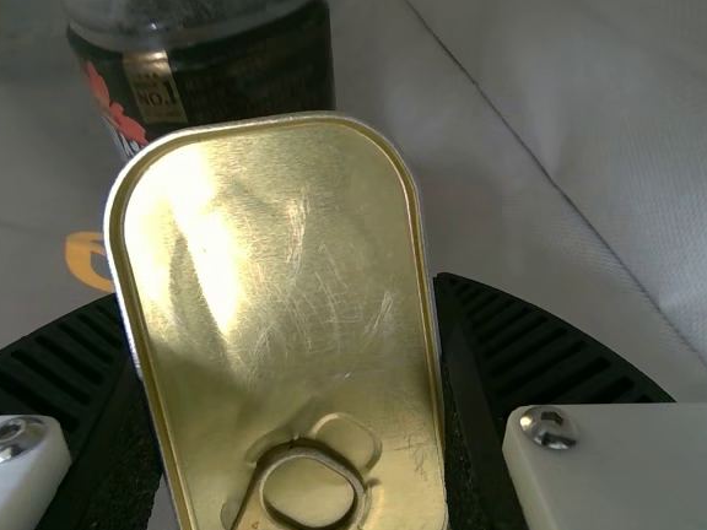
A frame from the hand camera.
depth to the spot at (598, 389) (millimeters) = 76
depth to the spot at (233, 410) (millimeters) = 88
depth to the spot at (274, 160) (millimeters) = 84
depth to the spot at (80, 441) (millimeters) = 69
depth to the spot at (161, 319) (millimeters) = 84
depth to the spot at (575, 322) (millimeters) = 204
